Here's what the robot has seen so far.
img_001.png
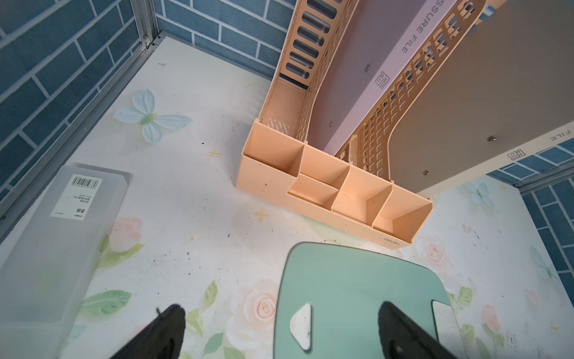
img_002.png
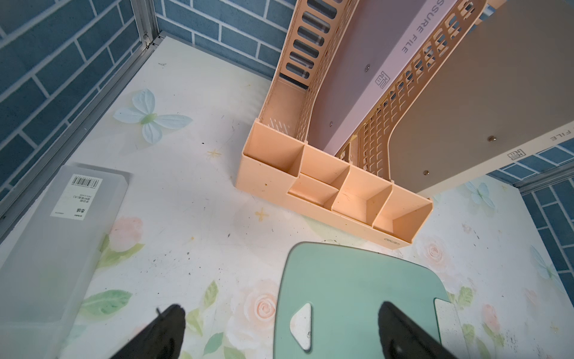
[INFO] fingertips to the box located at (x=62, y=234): 29.2 centimeters.
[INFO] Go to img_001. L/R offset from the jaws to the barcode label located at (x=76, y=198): 25.6 centimeters to the left.
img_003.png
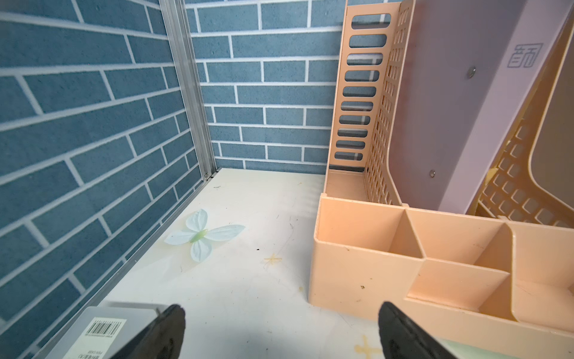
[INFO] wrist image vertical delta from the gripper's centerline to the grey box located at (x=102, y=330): 9.8 centimeters down.
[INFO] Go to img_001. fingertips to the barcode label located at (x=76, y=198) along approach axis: 16.0 centimeters.
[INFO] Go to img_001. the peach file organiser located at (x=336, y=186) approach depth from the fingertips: 24.2 centimeters.
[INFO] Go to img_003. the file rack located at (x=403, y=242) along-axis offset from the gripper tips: 8.4 centimeters.
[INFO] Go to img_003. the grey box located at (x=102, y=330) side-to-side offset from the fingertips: 16.2 centimeters to the left.
